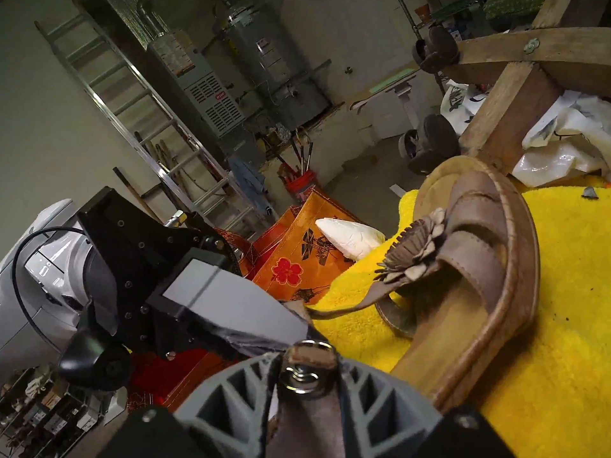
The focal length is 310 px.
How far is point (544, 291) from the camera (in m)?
0.162
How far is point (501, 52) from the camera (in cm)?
25.4
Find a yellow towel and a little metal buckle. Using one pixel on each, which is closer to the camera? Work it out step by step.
Yellow towel: pixel (609, 316), depth: about 12.9 cm
Little metal buckle: pixel (302, 380), depth: about 10.7 cm
Compare the depths: 10.7 < 12.9
Closer: little metal buckle
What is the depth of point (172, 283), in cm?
15.6
